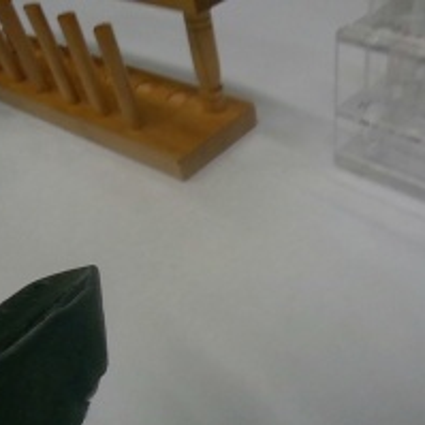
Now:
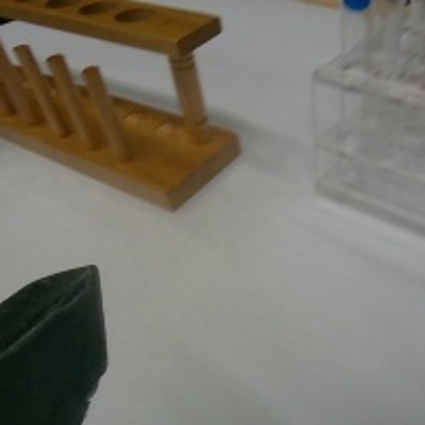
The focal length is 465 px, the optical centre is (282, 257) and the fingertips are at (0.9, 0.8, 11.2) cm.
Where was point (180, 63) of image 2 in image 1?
[196, 23]
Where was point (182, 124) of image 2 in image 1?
[197, 94]
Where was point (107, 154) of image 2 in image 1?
[118, 121]
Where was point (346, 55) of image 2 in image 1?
[373, 16]
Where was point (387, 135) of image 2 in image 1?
[413, 104]
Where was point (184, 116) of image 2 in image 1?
[199, 85]
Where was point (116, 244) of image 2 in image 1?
[123, 213]
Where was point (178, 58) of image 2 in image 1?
[194, 17]
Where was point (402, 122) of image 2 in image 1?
out of view
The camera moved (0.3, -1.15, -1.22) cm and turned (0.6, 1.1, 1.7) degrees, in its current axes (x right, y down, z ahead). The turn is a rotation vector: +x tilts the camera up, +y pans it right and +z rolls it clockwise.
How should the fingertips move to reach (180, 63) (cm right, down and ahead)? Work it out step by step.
Match in image 1: (196, 23)
Lens distortion: small
Without the rotation = (196, 23) rotated by (-0.6, -1.1, -1.7) degrees = (180, 31)
Parallax in y = 31 − 63 = -32 px
Pixels from centre = 31 − 257 = -226 px
Depth = (focal length × move down − pixels from centre × move ahead) ÷ parallax = (465 × (-1.15) − (-226) × (-1.22)) ÷ (-32) = (-534.75 − 275.72) ÷ (-32) = -810.47 ÷ (-32) = 25.3 cm
Right of the camera = (x − centre x) × depth ÷ focal length = (180 − 282) × 25.3 ÷ 465 = -5.5 cm
Down from the camera = (y − centre y) × depth ÷ focal length = (63 − 257) × 25.3 ÷ 465 = -10.6 cm
From the fingertips = (right, down, depth) − fingertips = (-5.5, -10.6, 25.3) − (0.9, 0.8, 11.2) = (-6.4, -11.4, 14.1) cm
Between the fingers? no
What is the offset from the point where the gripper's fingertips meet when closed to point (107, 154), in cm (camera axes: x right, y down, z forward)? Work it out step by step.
Match in image 1: (118, 121)
Lens distortion: small
Without the rotation = (118, 121) rotated by (-0.6, -1.1, -1.7) degrees = (104, 130)
Parallax in y = 130 − 154 = -24 px
Pixels from centre = 130 − 257 = -127 px
Depth = (focal length × move down − pixels from centre × move ahead) ÷ parallax = (465 × (-1.15) − (-127) × (-1.22)) ÷ (-24) = (-534.75 − 154.94) ÷ (-24) = -689.69 ÷ (-24) = 28.7 cm
Right of the camera = (x − centre x) × depth ÷ focal length = (107 − 282) × 28.7 ÷ 465 = -10.8 cm
Down from the camera = (y − centre y) × depth ÷ focal length = (154 − 257) × 28.7 ÷ 465 = -6.4 cm
From the fingertips = (right, down, depth) − fingertips = (-10.8, -6.4, 28.7) − (0.9, 0.8, 11.2) = (-11.7, -7.2, 17.5) cm
Between the fingers? no
